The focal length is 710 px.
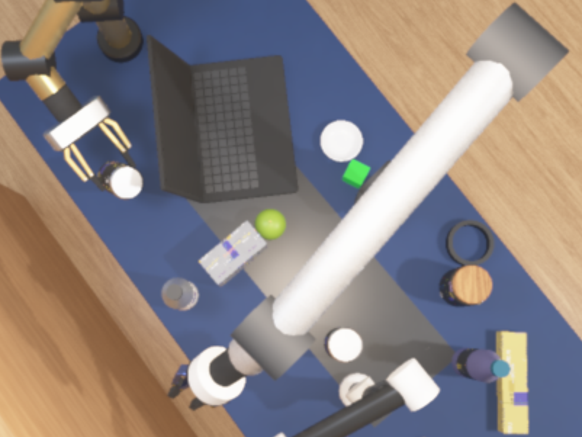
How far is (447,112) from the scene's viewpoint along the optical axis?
90.2cm

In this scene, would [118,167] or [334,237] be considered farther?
[118,167]

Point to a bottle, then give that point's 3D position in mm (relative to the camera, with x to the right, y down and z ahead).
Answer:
(479, 365), at (340, 264, 1296)

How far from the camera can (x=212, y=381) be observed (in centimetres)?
108.3

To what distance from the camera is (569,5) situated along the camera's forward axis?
2.33 m

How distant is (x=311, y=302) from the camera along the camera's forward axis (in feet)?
3.14

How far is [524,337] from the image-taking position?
56.54 inches

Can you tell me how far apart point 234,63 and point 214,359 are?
711mm

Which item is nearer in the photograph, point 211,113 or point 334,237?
point 334,237

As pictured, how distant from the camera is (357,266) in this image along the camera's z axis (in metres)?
0.95

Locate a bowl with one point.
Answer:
[341,141]

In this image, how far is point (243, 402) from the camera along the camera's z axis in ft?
4.72

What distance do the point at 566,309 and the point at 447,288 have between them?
0.95 meters

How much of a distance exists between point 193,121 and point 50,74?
0.32 metres

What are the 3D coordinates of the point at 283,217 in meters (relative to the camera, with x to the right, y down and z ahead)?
(-0.015, -0.003, 1.463)

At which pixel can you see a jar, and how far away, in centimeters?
[465,286], 136.8 centimeters

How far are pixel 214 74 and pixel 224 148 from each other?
16.4 centimetres

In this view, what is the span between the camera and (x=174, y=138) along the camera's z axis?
4.576 ft

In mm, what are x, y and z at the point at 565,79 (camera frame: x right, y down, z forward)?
(857, -435, 2290)
